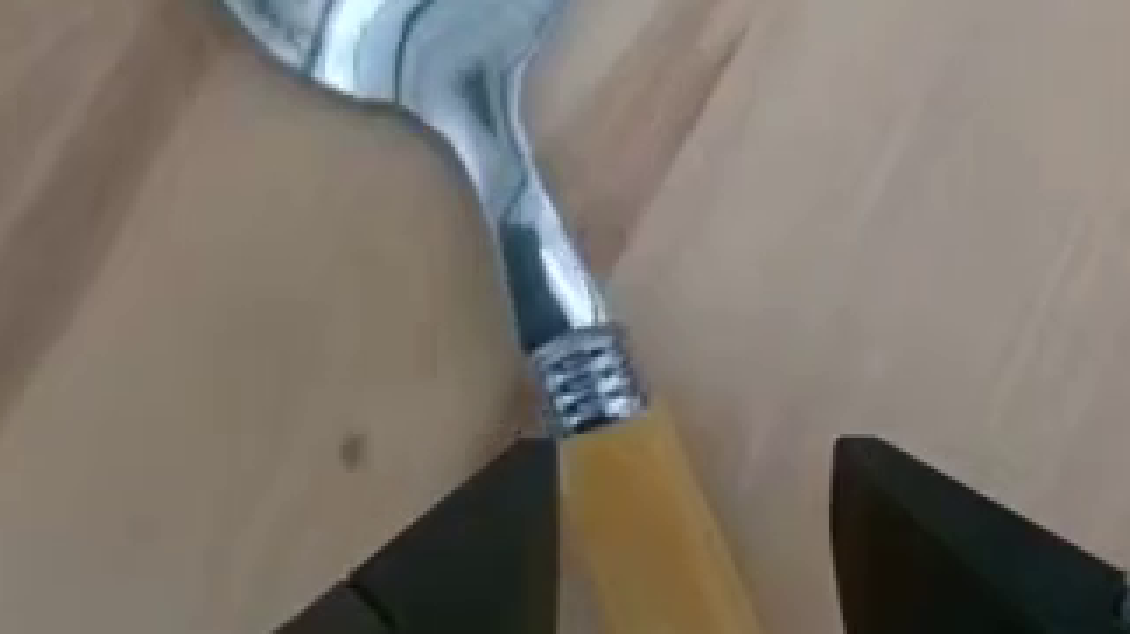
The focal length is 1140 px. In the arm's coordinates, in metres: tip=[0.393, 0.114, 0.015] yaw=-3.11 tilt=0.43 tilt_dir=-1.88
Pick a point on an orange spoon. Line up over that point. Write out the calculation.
Orange spoon: pixel (509, 246)
Going straight down, the gripper lands at: (669, 467)
Error right in the image: about -0.016 m
Error up in the image: about 0.023 m
Image right, in the arm's axes = (cos(yaw), sin(yaw)) = (cos(-3.11), sin(-3.11)) = (-1.000, -0.032)
Image up, in the arm's axes = (-sin(yaw), cos(yaw)) = (0.032, -1.000)
Move = error right * image right + error up * image up = -0.016 * (-1.000, -0.032) + 0.023 * (0.032, -1.000) = (0.017, -0.022) m
Goal = tip + move = (0.393, 0.114) + (0.017, -0.022) = (0.410, 0.092) m
Length of the move = sqrt(0.017^2 + (-0.022)^2) = 0.028 m
Lined up already (within 0.02 m)? 0.028 >= 0.02, so no
